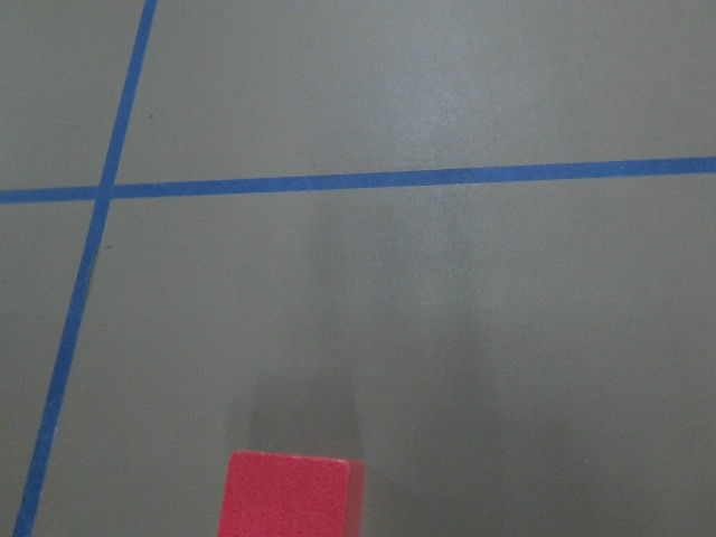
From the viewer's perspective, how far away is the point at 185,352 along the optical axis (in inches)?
11.58

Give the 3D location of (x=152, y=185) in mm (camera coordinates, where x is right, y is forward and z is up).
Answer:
(-135, 339, 53)

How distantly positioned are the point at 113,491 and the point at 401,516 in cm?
15.2

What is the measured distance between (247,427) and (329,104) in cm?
20.8

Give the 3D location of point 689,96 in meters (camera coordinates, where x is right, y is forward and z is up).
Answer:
(0.197, 0.305, 0.101)

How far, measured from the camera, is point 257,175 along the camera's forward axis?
0.329 m

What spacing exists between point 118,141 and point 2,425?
19.2 cm

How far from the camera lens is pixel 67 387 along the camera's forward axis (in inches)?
11.70

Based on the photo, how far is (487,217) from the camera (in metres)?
0.297

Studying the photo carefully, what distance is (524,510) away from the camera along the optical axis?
24.2 cm

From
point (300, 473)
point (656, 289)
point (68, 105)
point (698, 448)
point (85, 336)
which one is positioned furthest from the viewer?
point (68, 105)

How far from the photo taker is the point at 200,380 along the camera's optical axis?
287 millimetres

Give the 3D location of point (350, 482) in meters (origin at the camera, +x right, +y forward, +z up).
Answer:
(-0.003, 0.220, -0.092)

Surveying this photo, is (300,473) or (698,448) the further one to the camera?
(698,448)

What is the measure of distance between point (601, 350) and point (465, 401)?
0.073 meters

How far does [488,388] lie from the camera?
26.4cm

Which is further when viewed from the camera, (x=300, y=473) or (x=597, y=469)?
(x=597, y=469)

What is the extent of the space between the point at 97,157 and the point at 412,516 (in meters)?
0.302

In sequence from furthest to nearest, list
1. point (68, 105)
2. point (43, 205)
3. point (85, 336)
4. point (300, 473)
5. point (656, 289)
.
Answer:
1. point (68, 105)
2. point (43, 205)
3. point (85, 336)
4. point (656, 289)
5. point (300, 473)

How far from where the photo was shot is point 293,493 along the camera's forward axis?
21.2 cm

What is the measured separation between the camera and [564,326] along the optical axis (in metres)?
0.269

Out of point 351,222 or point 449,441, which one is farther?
point 351,222

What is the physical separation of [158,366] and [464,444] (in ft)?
0.570
